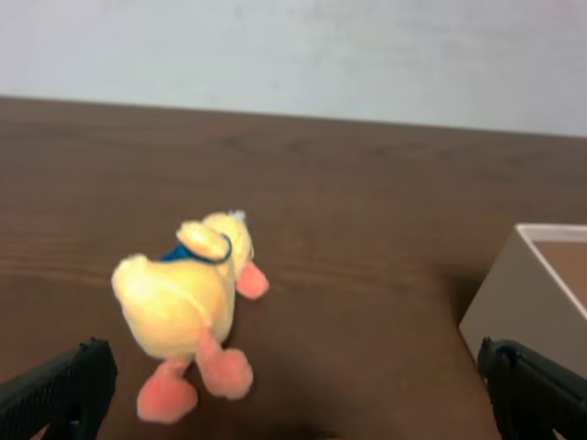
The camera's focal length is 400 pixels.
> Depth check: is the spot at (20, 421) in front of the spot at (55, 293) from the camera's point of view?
yes
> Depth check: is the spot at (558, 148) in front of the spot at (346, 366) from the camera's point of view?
no
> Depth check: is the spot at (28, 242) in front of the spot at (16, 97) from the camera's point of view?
yes
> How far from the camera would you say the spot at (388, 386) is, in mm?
261
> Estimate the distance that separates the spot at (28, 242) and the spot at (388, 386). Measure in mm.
309
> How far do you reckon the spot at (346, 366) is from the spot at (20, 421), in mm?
229
